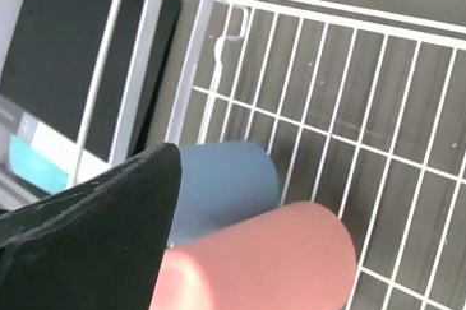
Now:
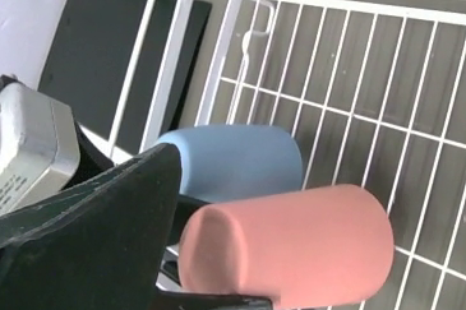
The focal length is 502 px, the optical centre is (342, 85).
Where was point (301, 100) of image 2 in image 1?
[277, 115]
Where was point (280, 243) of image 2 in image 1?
[255, 289]
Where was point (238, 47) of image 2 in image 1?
[210, 52]
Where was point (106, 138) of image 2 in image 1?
[74, 140]
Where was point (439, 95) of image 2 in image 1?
[422, 113]
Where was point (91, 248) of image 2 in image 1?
on the gripper
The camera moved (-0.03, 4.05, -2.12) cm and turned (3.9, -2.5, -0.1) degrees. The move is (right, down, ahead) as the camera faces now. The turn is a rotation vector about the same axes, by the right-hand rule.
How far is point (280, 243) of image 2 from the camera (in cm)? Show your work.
Same point in image 1: (255, 289)
Lens distortion: small
With the camera's turn undone = (255, 289) rotated by (-3.9, 2.5, 0.1) degrees = (275, 328)
Disparity in y = 328 - 243 = 85 px
Pixels from centre = 328 - 85 = 243 px
Depth = (focal length × move down - pixels from centre × move ahead) / disparity = (502 × 4.05 - 243 × (-2.12)) / 85 = (2033.1 - (-515.16)) / 85 = 2548.26 / 85 = 30.0 cm
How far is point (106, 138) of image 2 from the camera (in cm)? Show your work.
Same point in image 1: (74, 140)
Lens distortion: small
With the camera's turn undone = (74, 140) rotated by (-3.9, 2.5, 0.1) degrees = (99, 173)
Disparity in y = 173 - 138 = 35 px
Pixels from centre = 173 - 85 = 88 px
Depth = (focal length × move down - pixels from centre × move ahead) / disparity = (502 × 4.05 - 88 × (-2.12)) / 35 = (2033.1 - (-186.56)) / 35 = 2219.66 / 35 = 63.4 cm
